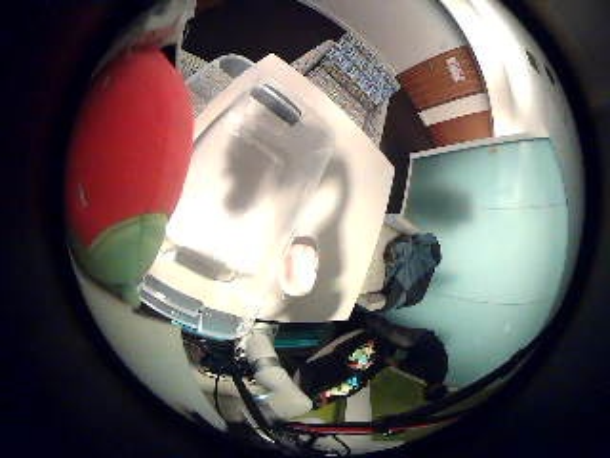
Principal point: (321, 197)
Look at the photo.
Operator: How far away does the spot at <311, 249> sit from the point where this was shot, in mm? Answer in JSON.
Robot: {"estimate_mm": 379}
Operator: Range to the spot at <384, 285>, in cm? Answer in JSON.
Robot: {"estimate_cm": 121.2}
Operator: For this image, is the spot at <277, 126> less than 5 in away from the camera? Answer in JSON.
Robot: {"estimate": false}
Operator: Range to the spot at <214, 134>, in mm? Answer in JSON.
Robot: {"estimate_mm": 242}
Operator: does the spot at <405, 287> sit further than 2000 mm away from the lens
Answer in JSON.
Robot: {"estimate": false}
